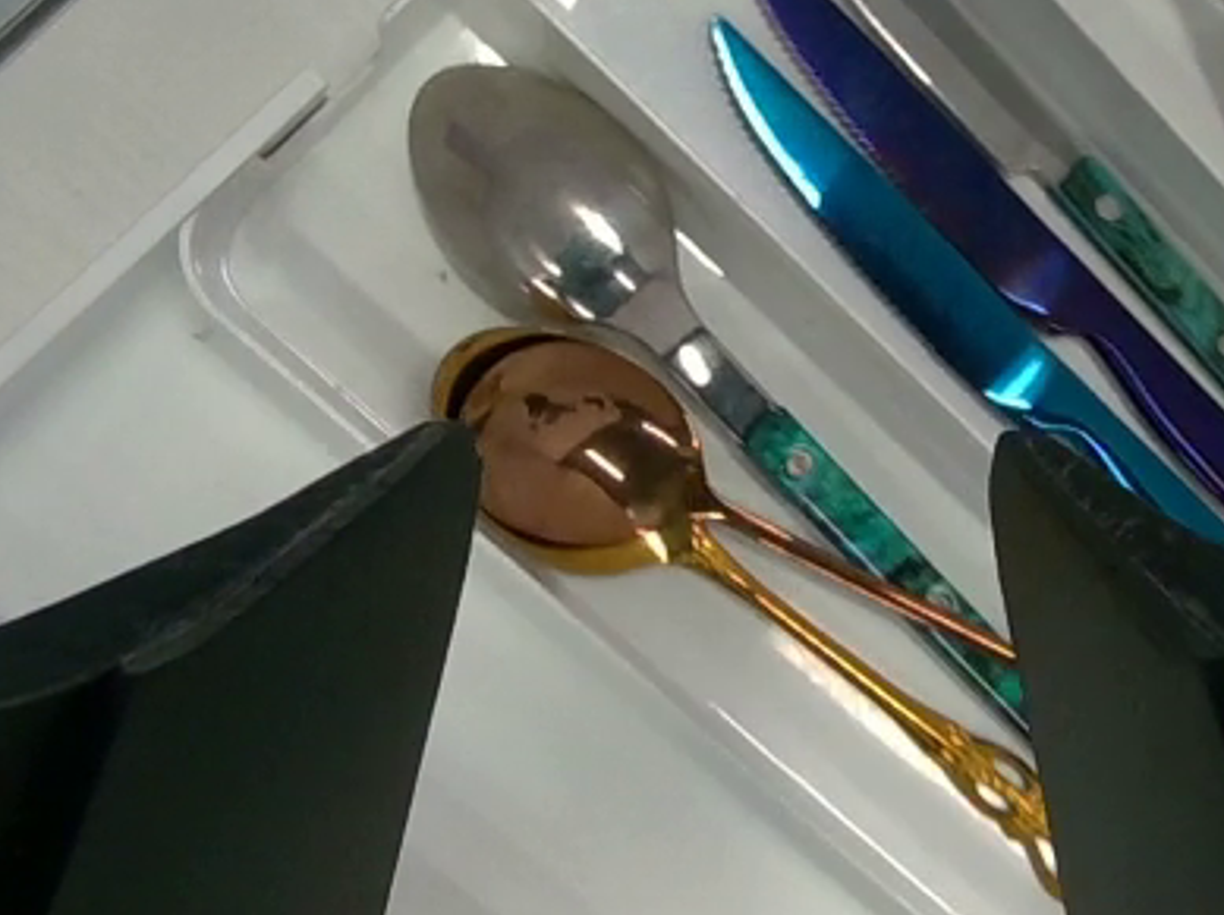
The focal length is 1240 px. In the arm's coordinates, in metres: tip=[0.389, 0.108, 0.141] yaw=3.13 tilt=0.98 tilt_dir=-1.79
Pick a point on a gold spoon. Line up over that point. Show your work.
Gold spoon: at (586, 448)
Spot straight below the gripper: (611, 427)
Offset right in the image ≈ -0.005 m
Offset up in the image ≈ -0.004 m
Image right, in the arm's axes = (cos(yaw), sin(yaw)) = (cos(3.13), sin(3.13)) = (-1.000, 0.012)
Image up, in the arm's axes = (-sin(yaw), cos(yaw)) = (-0.012, -1.000)
Move = offset right * image right + offset up * image up = -0.005 * (-1.000, 0.012) + (-0.004) * (-0.012, -1.000) = (0.005, 0.004) m
Target = tip + move = (0.389, 0.108) + (0.005, 0.004) = (0.394, 0.112) m
Distance to move = sqrt(0.005^2 + 0.004^2) = 0.006 m
Lined up already (within 0.02 m)? 0.006 < 0.02, so yes
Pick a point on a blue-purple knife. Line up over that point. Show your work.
Blue-purple knife: at (951, 180)
Spot straight below the gripper: (611, 427)
Offset right in the image ≈ 0.077 m
Offset up in the image ≈ 0.055 m
Image right, in the arm's axes = (cos(yaw), sin(yaw)) = (cos(3.13), sin(3.13)) = (-1.000, 0.012)
Image up, in the arm's axes = (-sin(yaw), cos(yaw)) = (-0.012, -1.000)
Move = offset right * image right + offset up * image up = 0.077 * (-1.000, 0.012) + 0.055 * (-0.012, -1.000) = (-0.078, -0.054) m
Target = tip + move = (0.389, 0.108) + (-0.078, -0.054) = (0.311, 0.054) m
Distance to move = sqrt((-0.078)^2 + (-0.054)^2) = 0.095 m
Lined up already (within 0.02 m)? 0.095 >= 0.02, so no
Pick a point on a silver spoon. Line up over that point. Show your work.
Silver spoon: at (536, 190)
Spot straight below the gripper: (611, 427)
Offset right in the image ≈ -0.014 m
Offset up in the image ≈ 0.048 m
Image right, in the arm's axes = (cos(yaw), sin(yaw)) = (cos(3.13), sin(3.13)) = (-1.000, 0.012)
Image up, in the arm's axes = (-sin(yaw), cos(yaw)) = (-0.012, -1.000)
Move = offset right * image right + offset up * image up = -0.014 * (-1.000, 0.012) + 0.048 * (-0.012, -1.000) = (0.013, -0.048) m
Target = tip + move = (0.389, 0.108) + (0.013, -0.048) = (0.402, 0.060) m
Distance to move = sqrt(0.013^2 + (-0.048)^2) = 0.050 m
Lined up already (within 0.02 m)? 0.050 >= 0.02, so no
